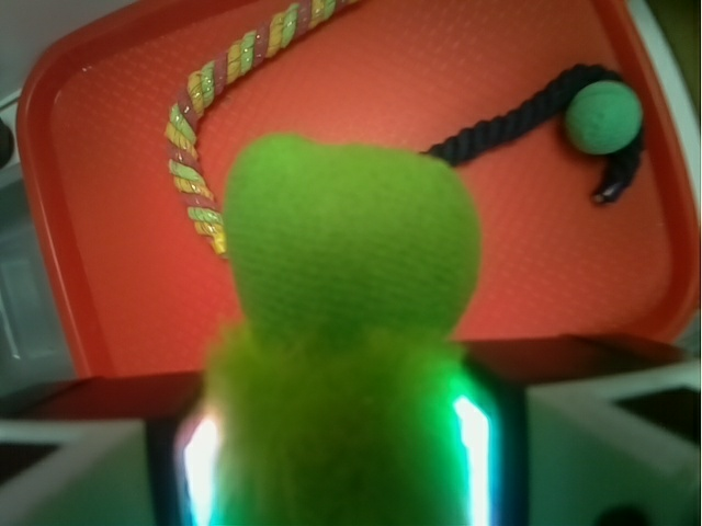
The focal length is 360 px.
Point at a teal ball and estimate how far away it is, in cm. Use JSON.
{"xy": [603, 115], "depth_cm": 17.9}
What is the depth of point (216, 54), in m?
0.223
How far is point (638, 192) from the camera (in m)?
0.214
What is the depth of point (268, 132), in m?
0.224
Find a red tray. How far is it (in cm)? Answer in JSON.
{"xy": [398, 71], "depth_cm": 21.8}
